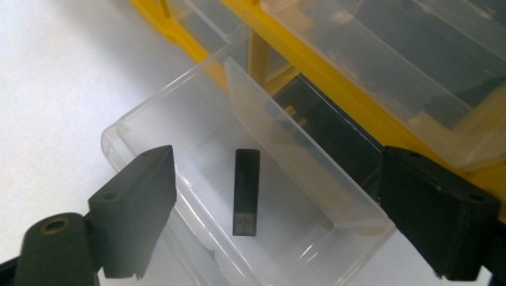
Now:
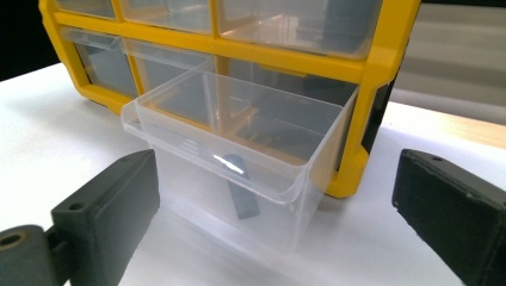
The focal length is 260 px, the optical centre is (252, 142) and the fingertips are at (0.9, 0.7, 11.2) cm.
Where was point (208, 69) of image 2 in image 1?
[237, 49]
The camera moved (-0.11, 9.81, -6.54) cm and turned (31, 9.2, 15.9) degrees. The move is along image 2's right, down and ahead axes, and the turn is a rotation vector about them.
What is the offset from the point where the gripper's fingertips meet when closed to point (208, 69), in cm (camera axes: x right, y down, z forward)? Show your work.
Same point in image 1: (237, 49)
Lens distortion: small
Without the rotation = (237, 49) rotated by (-31, -9.2, -15.9) degrees = (190, 206)
Disparity in y = 206 - 69 = 137 px
Pixels from centre = 206 - 142 = 64 px
Depth = (focal length · move down - pixels from centre · move ahead) / disparity = (260 · 9.81 - 64 · (-6.54)) / 137 = (2550.6 - (-418.56)) / 137 = 2969.16 / 137 = 21.7 cm
Right of the camera = (x - centre x) · depth / focal length = (208 - 252) · 21.7 / 260 = -3.7 cm
Down from the camera = (y - centre y) · depth / focal length = (69 - 142) · 21.7 / 260 = -6.1 cm
From the fingertips = (right, down, depth) - fingertips = (-3.7, -6.1, 21.7) - (0.9, 0.7, 11.2) = (-4.6, -6.8, 10.5) cm
Between the fingers? no
